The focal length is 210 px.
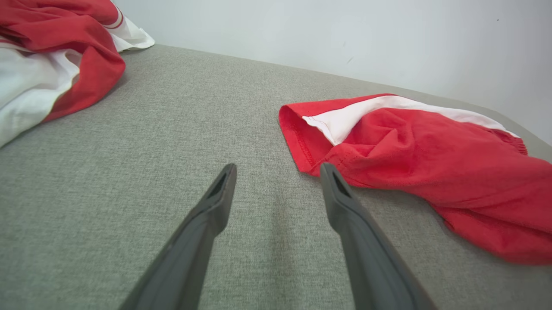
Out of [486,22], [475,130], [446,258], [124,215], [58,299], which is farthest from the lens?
[486,22]

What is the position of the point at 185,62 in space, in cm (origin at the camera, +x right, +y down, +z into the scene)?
(-12.0, -13.9, 27.6)

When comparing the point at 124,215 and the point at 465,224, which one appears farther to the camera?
the point at 465,224

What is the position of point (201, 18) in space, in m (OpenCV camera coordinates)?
(-0.169, -0.338, 0.468)

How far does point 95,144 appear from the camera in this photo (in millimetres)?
151

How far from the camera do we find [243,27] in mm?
485

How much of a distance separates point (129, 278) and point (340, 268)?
12.0 cm

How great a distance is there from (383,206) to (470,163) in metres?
0.07

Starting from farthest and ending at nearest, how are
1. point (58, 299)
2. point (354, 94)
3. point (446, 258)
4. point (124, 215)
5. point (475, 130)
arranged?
point (354, 94), point (475, 130), point (446, 258), point (124, 215), point (58, 299)

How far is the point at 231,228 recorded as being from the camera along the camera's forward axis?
0.13 meters

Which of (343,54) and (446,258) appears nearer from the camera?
(446,258)

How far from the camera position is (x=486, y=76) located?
1.963ft

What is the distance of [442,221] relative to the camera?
0.553 ft

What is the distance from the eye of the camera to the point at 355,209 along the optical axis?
0.08m

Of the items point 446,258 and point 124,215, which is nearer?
point 124,215

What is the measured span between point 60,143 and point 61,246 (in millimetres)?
83

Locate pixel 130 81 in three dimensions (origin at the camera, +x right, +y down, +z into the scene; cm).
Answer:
(-15.3, -8.9, 21.6)

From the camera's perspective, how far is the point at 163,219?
4.98 inches

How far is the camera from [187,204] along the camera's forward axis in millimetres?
135

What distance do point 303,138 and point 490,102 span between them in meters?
0.86

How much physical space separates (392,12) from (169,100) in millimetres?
574

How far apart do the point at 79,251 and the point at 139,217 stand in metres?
0.03

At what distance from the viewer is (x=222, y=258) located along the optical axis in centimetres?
12.0
